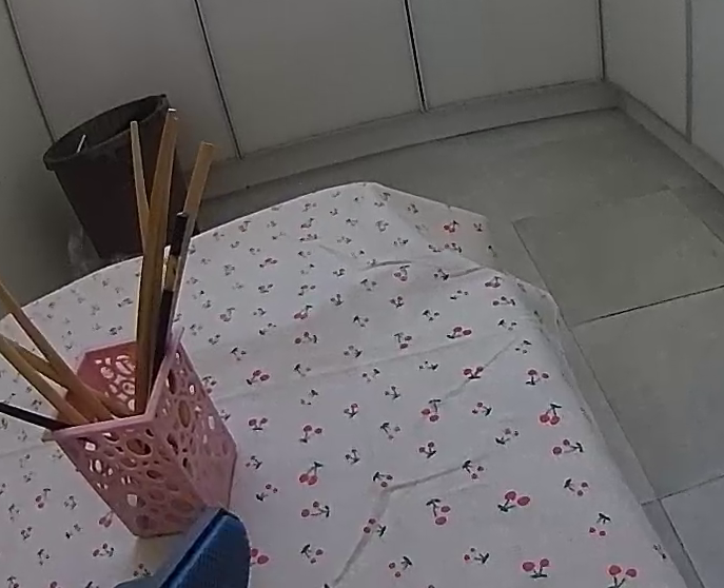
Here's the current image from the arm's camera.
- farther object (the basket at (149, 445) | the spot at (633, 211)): the spot at (633, 211)
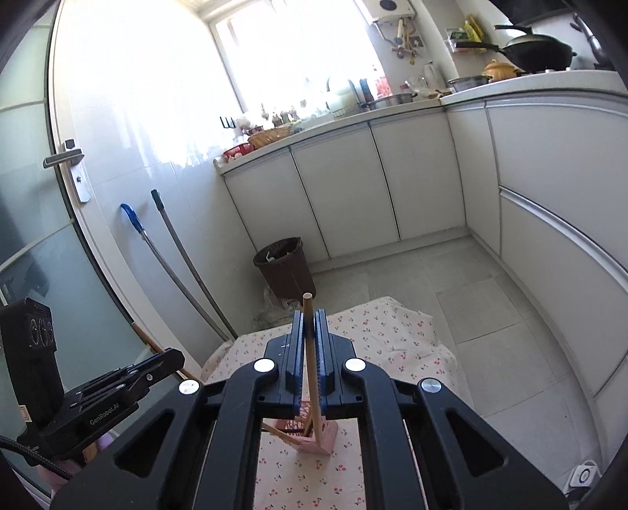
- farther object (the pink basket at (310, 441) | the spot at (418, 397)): the pink basket at (310, 441)
